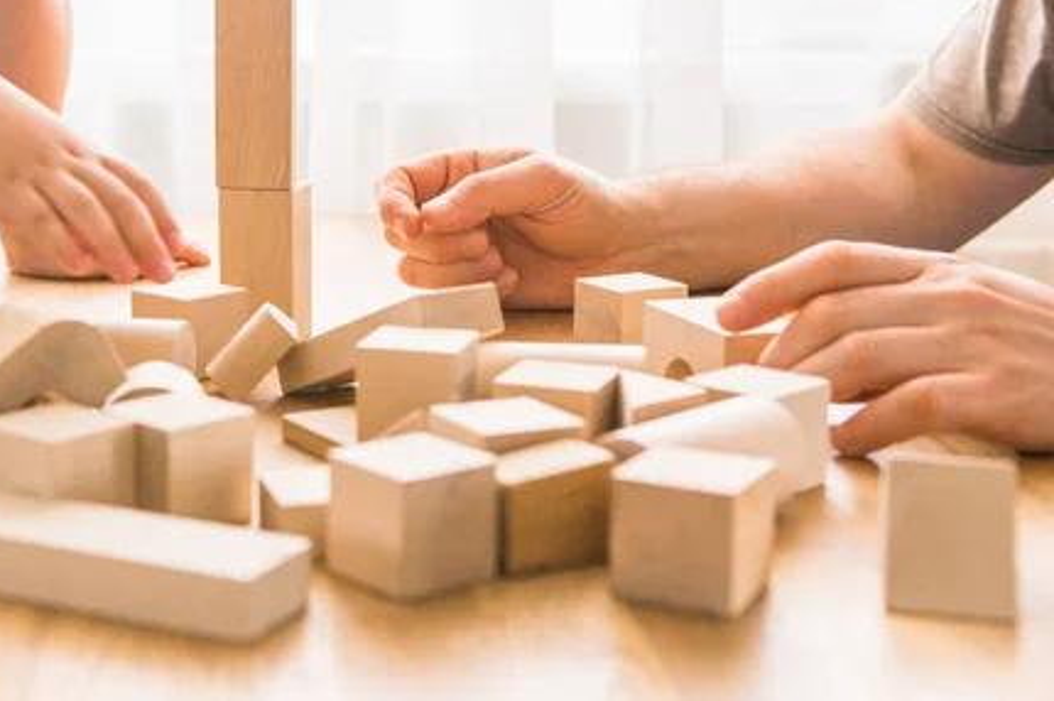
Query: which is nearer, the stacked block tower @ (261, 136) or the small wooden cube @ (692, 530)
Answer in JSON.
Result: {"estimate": "small wooden cube"}
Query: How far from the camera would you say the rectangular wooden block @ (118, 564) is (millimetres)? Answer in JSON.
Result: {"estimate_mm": 738}
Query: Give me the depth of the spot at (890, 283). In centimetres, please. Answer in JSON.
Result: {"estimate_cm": 90.9}
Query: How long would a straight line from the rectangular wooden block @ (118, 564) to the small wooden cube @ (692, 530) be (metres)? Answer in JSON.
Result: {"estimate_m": 0.165}
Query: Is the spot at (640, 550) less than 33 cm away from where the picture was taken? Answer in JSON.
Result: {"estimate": false}
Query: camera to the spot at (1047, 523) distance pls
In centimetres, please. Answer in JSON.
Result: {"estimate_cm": 83.1}
